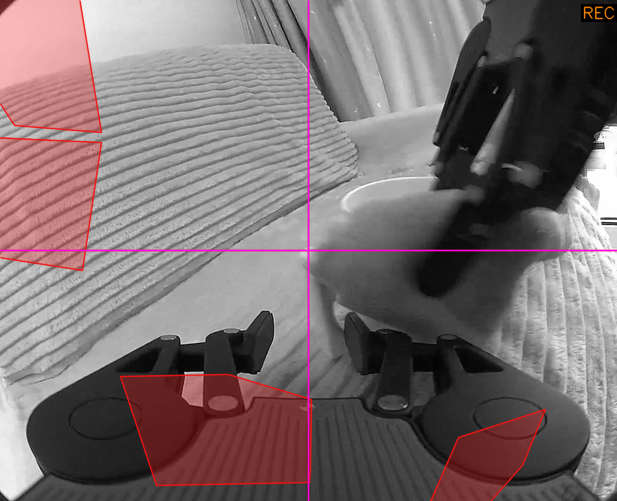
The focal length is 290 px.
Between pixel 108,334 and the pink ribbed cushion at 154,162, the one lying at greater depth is the pink ribbed cushion at 154,162.
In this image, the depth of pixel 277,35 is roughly 28.8 inches.
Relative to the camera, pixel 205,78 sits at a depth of 16.7 inches.
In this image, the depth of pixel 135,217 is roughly 12.6 inches.
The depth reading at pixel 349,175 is 25.9 inches.
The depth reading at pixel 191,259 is 14.9 inches.
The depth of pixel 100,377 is 2.3 inches.
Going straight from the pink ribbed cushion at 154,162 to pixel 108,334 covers 9.3 inches.
